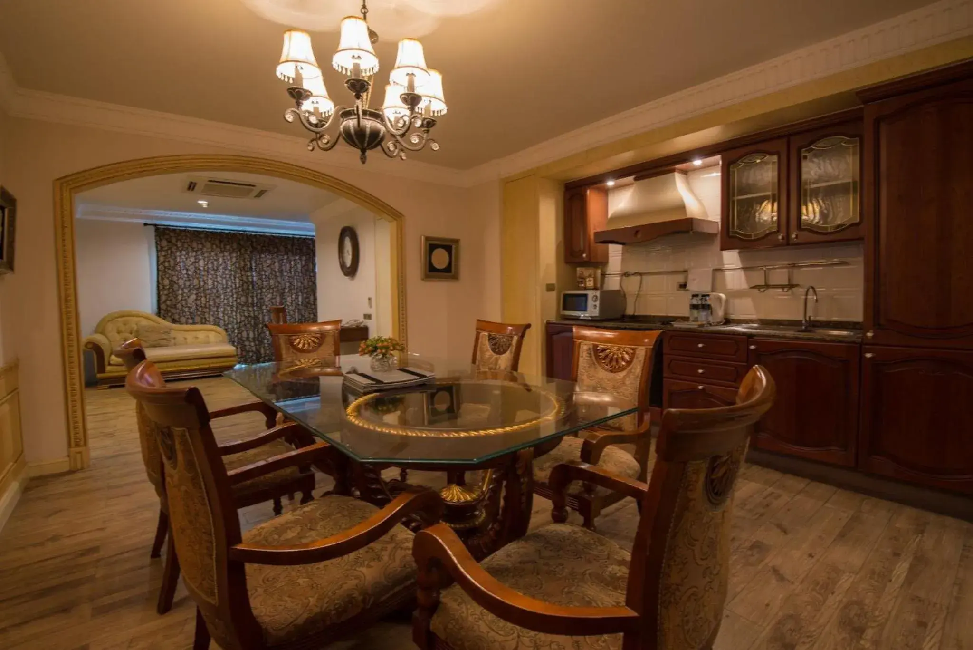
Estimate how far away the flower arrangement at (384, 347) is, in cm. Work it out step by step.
Edges: (359, 346), (405, 349)
Real size ≈ 21.7 cm
Size in pixels = √((405 − 359)² + (349 − 346)²) = 46 px
Focal length ≈ 470 px
Distance = focal length × real size / size in pixels = 470 × 21.7 / 46 = 221.7 cm
